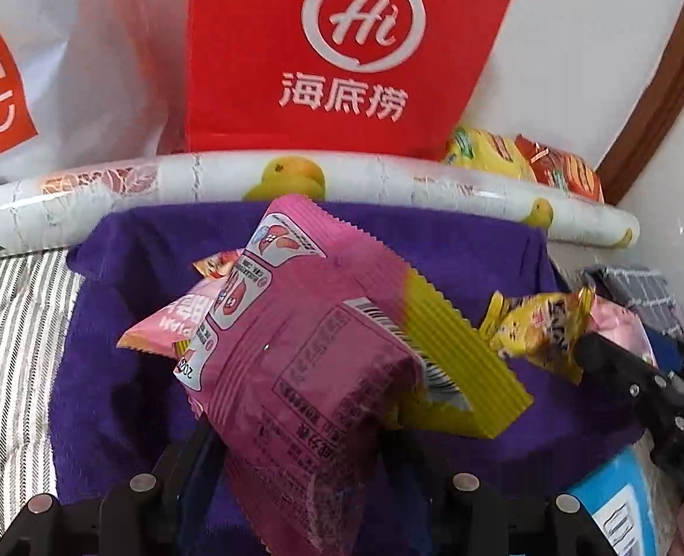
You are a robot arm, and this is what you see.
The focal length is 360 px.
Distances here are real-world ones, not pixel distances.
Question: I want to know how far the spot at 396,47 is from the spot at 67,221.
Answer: 9.7in.

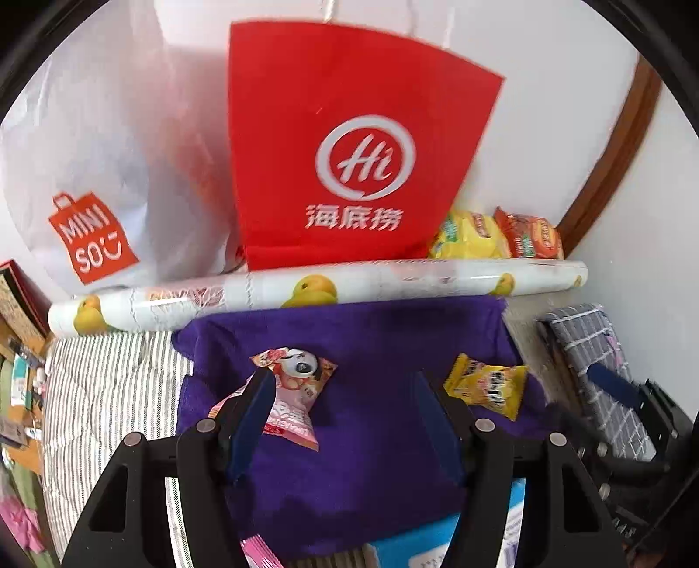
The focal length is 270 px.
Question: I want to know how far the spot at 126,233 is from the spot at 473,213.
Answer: 18.2in.

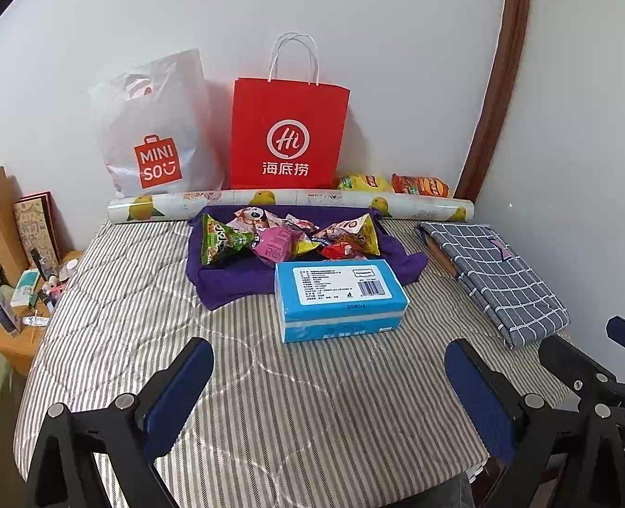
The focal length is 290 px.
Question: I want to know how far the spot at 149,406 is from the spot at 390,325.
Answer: 13.1in.

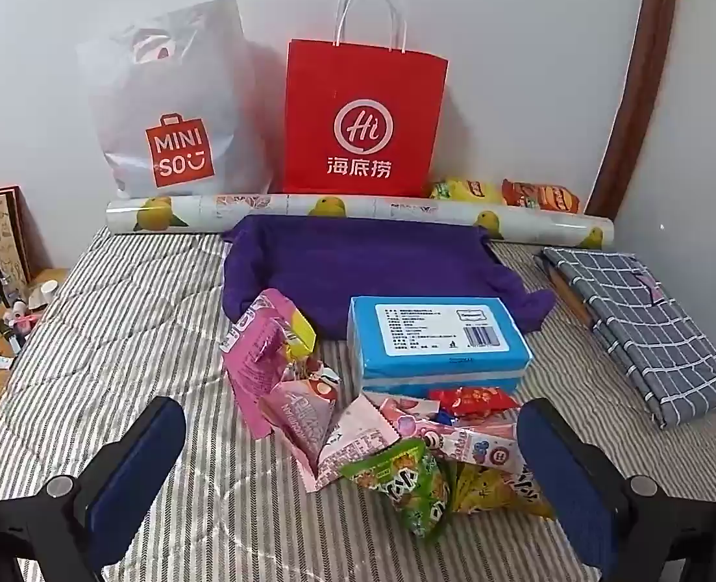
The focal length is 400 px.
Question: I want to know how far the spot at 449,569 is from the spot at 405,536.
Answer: 1.7in.

